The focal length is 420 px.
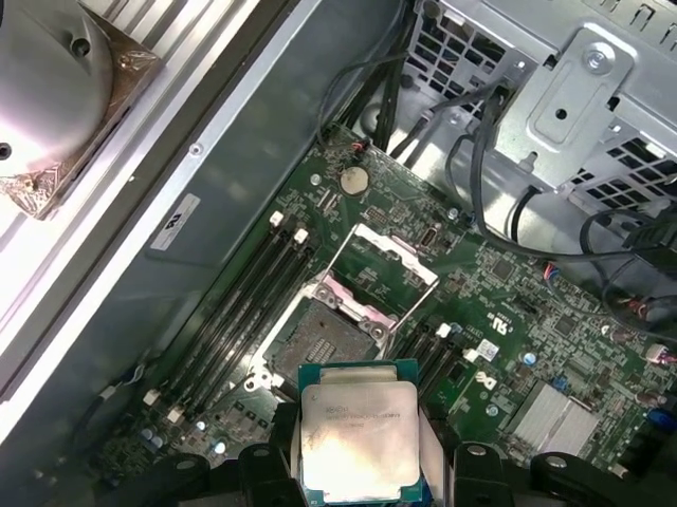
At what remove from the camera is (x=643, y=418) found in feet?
0.947

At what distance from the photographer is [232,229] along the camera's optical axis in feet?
0.882

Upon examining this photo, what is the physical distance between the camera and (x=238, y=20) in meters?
0.330

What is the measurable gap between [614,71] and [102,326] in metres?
0.288

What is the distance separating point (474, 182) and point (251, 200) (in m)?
0.137

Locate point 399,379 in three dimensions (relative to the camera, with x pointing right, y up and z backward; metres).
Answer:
(0.025, -0.047, -0.162)

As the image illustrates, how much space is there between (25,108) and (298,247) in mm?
200

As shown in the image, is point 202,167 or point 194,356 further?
point 194,356

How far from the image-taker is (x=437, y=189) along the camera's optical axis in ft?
0.985

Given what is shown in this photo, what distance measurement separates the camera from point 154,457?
11.46 inches

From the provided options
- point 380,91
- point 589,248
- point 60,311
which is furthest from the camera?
point 380,91

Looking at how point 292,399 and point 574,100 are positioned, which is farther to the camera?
point 292,399

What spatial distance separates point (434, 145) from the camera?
0.317 metres

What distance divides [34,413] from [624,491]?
0.224 metres

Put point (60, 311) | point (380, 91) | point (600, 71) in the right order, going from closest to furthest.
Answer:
point (60, 311)
point (600, 71)
point (380, 91)

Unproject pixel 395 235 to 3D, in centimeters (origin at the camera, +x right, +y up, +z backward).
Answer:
(4.2, 1.7, -29.9)

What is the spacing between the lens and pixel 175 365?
29.3cm

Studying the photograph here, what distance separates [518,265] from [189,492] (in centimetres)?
26.3

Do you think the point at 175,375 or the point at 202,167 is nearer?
the point at 202,167

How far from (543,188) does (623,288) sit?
0.139 meters

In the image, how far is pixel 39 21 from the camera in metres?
0.280

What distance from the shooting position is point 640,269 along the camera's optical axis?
0.986 feet

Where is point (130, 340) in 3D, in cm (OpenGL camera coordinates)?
(-11.9, -4.8, -24.1)
